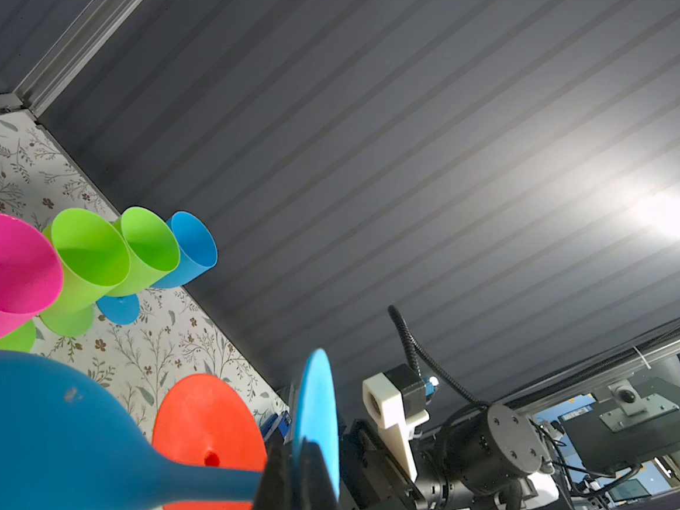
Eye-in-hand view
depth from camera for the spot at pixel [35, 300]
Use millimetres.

300 millimetres.

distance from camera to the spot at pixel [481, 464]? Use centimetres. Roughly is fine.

38 centimetres.

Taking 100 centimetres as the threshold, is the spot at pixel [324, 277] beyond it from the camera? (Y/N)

N.

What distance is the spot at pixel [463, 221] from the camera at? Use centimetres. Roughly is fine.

73 centimetres.

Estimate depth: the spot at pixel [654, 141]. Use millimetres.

680 millimetres.

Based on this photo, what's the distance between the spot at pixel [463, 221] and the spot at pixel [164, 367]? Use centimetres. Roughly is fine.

55 centimetres.

